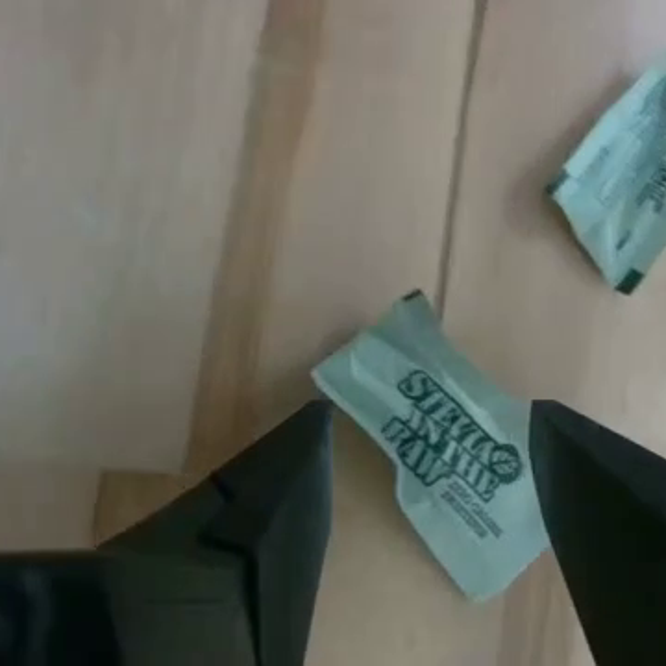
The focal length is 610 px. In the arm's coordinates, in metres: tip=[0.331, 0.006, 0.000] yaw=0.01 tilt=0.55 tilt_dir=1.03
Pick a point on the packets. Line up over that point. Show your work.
Packets: at (446, 441)
Going straight down, the gripper lands at: (431, 429)
Offset right in the image ≈ 0.003 m
Offset up in the image ≈ -0.002 m
Image right, in the arm's axes = (cos(yaw), sin(yaw)) = (cos(0.01), sin(0.01)) = (1.000, 0.010)
Image up, in the arm's axes = (-sin(yaw), cos(yaw)) = (-0.010, 1.000)
Move = offset right × image right + offset up × image up = 0.003 × (1.000, 0.010) + (-0.002) × (-0.010, 1.000) = (0.003, -0.002) m
Target = tip + move = (0.331, 0.006) + (0.003, -0.002) = (0.334, 0.004) m
Distance to move = √(0.003² + (-0.002)²) = 0.004 m
Already lined up (within 0.02 m)? 0.004 < 0.02, so yes
